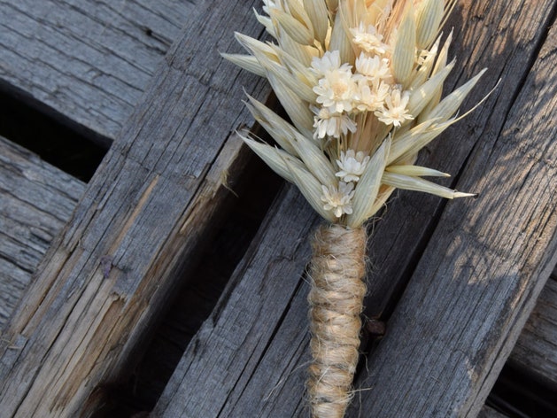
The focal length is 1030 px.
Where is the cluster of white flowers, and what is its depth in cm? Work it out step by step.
Pixel: (352, 103)
Edges: (336, 215), (367, 27)
Size in pixels = √((367 − 336)² + (215 − 27)²) = 191 px
True size ≈ 3.9 cm
Distance from the camera = focal length × true size / size in pixels = 1030 × 3.9 / 191 = 21.0 cm
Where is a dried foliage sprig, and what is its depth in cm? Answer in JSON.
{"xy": [372, 23], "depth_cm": 21.6}
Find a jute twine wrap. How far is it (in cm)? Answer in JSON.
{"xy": [334, 335], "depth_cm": 21.6}
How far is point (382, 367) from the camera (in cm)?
22.7
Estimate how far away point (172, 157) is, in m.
0.23
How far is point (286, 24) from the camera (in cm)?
21.3
